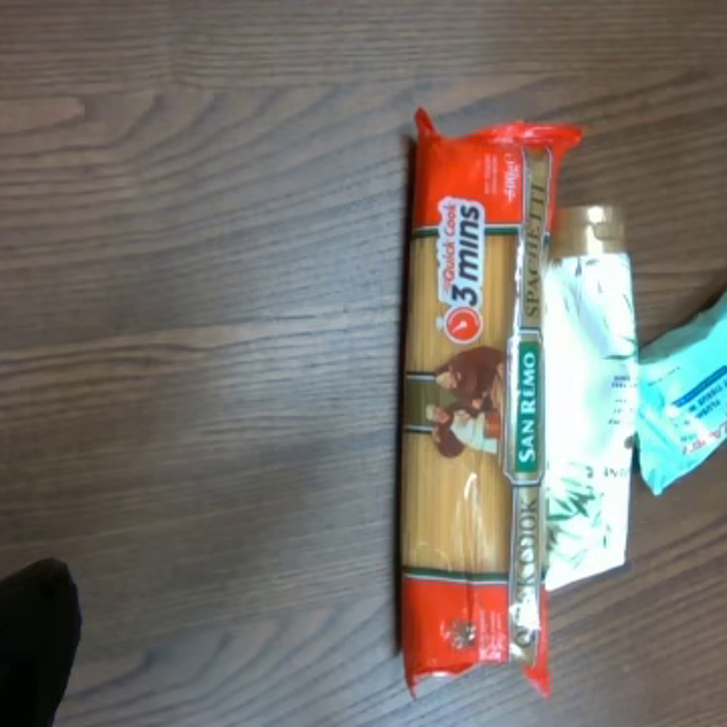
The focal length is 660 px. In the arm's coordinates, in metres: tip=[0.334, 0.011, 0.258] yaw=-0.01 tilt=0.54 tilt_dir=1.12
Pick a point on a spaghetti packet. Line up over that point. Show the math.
Spaghetti packet: at (473, 384)
Going straight down, the gripper lands at: (286, 438)
Gap right in the image ≈ 0.091 m
Gap up in the image ≈ 0.030 m
Image right, in the arm's axes = (cos(yaw), sin(yaw)) = (cos(-0.01), sin(-0.01)) = (1.000, -0.010)
Image up, in the arm's axes = (-sin(yaw), cos(yaw)) = (0.010, 1.000)
Move = gap right × image right + gap up × image up = 0.091 × (1.000, -0.010) + 0.030 × (0.010, 1.000) = (0.091, 0.029) m
New position = tip + move = (0.334, 0.011) + (0.091, 0.029) = (0.425, 0.040) m
Length of the move = √(0.091² + 0.029²) = 0.096 m
Lined up already (within 0.02 m)? 0.096 ≥ 0.02, so no
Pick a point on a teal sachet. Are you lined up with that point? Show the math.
Teal sachet: at (711, 384)
Going straight down, the gripper lands at: (286, 438)
Gap right in the image ≈ 0.246 m
Gap up in the image ≈ 0.031 m
Image right, in the arm's axes = (cos(yaw), sin(yaw)) = (cos(-0.01), sin(-0.01)) = (1.000, -0.010)
Image up, in the arm's axes = (-sin(yaw), cos(yaw)) = (0.010, 1.000)
Move = gap right × image right + gap up × image up = 0.246 × (1.000, -0.010) + 0.031 × (0.010, 1.000) = (0.246, 0.029) m
New position = tip + move = (0.334, 0.011) + (0.246, 0.029) = (0.580, 0.040) m
Length of the move = √(0.246² + 0.029²) = 0.248 m
Lined up (within 0.02 m)? 0.248 ≥ 0.02, so no
